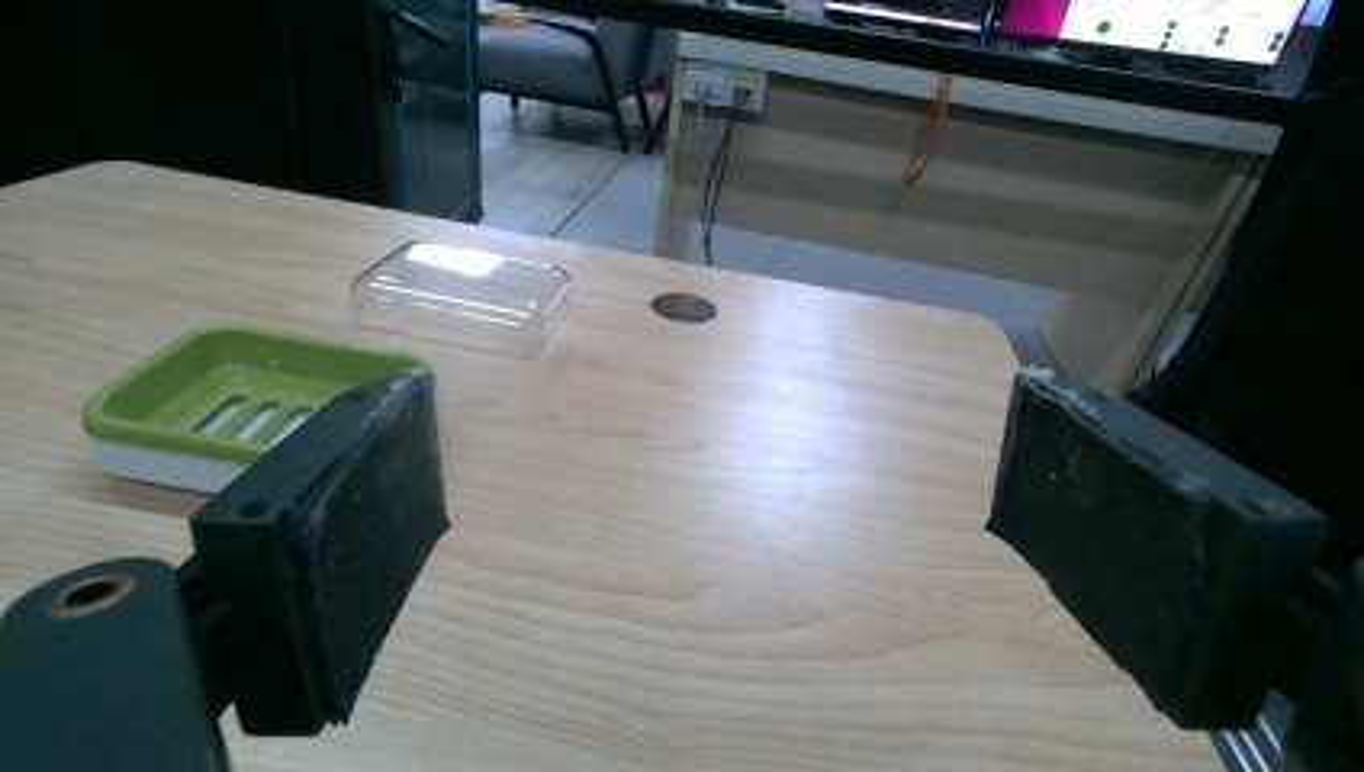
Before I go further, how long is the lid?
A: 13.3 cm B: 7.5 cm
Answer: A: 13.3 cm
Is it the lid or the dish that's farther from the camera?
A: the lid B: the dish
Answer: A: the lid
